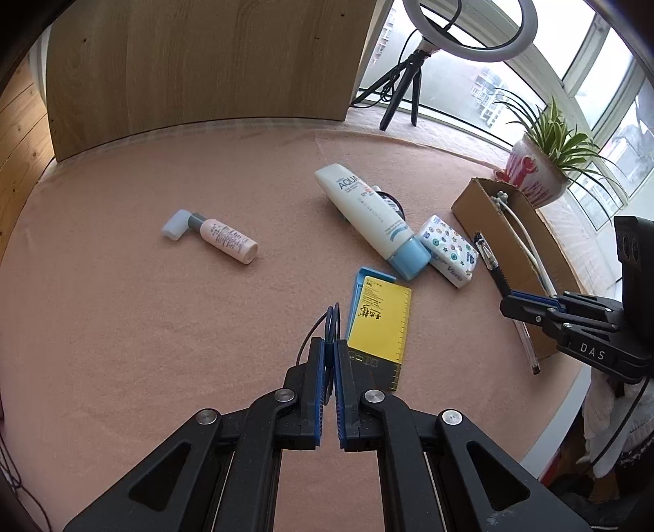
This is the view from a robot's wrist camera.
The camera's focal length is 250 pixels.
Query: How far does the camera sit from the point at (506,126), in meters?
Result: about 0.646 meters
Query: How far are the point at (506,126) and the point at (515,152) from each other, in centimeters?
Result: about 48.5 centimeters
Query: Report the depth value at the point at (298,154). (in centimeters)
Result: about 30.2 centimeters
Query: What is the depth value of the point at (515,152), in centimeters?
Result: about 38.5 centimeters
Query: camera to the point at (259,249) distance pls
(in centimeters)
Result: about 21.6 centimeters
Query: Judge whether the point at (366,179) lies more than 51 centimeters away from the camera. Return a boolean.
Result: false
